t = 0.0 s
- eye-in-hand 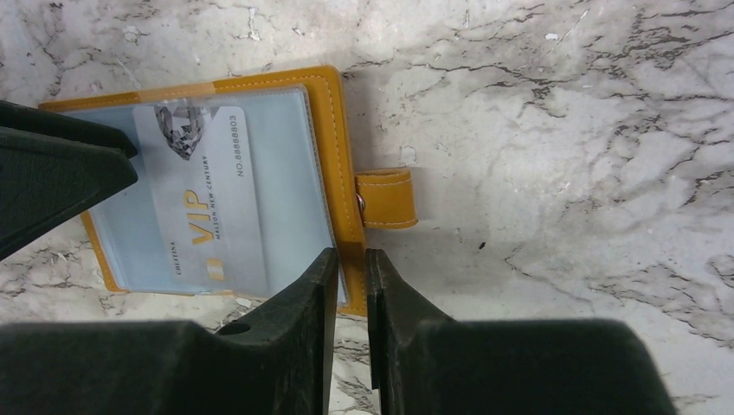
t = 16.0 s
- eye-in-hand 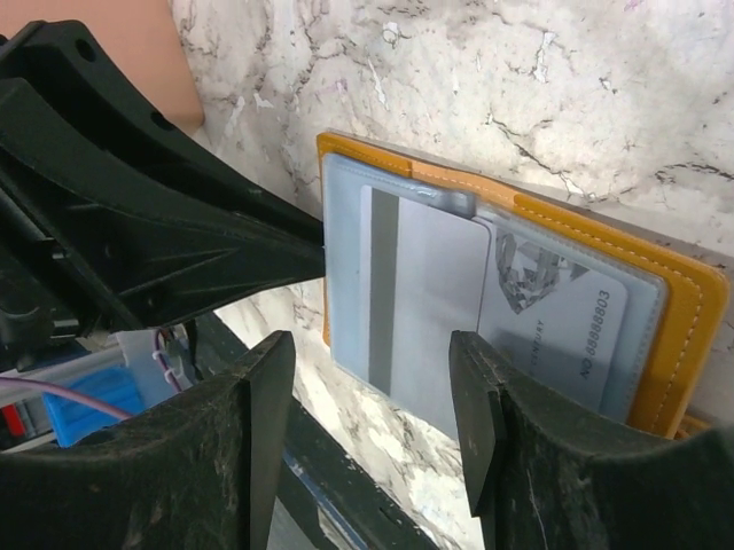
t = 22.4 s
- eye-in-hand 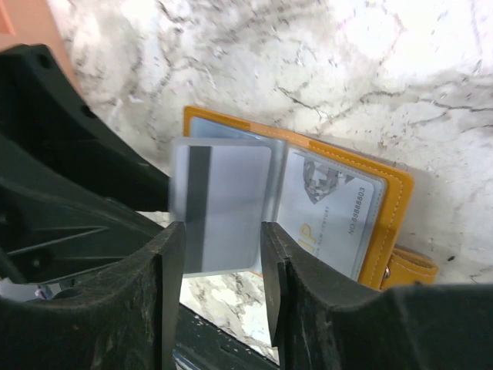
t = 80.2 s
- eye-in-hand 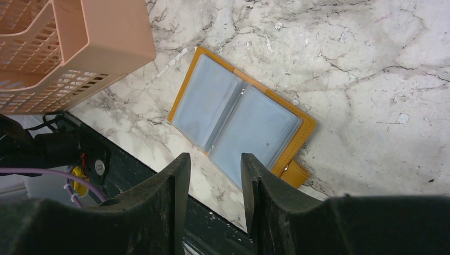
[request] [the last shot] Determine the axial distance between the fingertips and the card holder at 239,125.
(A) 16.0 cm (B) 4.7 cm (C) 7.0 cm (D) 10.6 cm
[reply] (C) 7.0 cm
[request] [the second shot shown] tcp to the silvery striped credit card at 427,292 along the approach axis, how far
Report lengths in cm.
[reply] 2.3 cm.
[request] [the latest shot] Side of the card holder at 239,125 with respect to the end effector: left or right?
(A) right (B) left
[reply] (A) right
